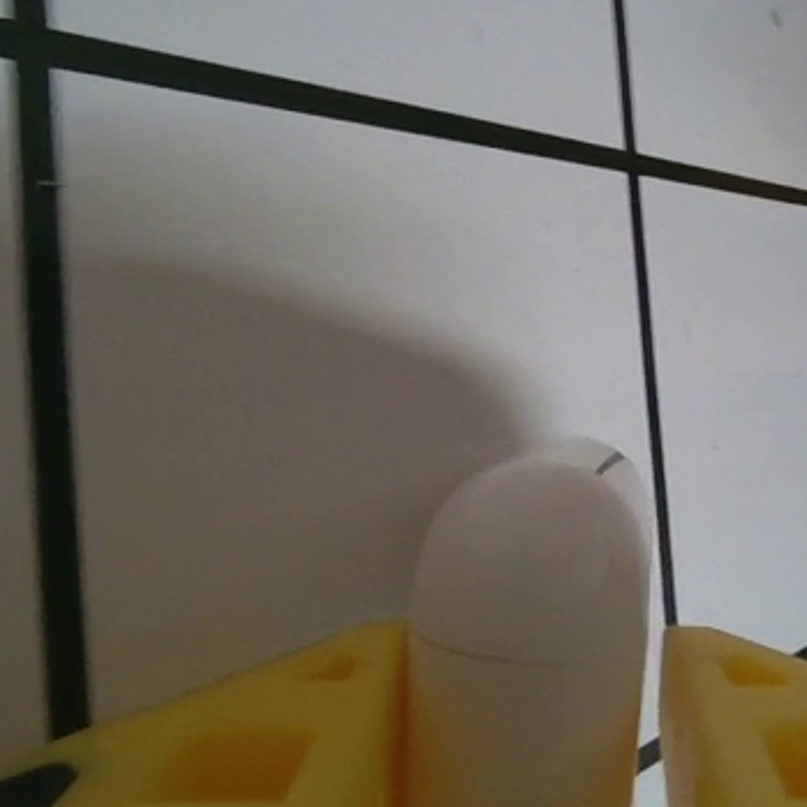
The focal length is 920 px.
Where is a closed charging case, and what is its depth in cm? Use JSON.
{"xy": [526, 669], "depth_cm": 7.4}
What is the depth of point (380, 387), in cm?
11.7
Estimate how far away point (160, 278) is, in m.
0.10
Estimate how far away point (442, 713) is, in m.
0.07
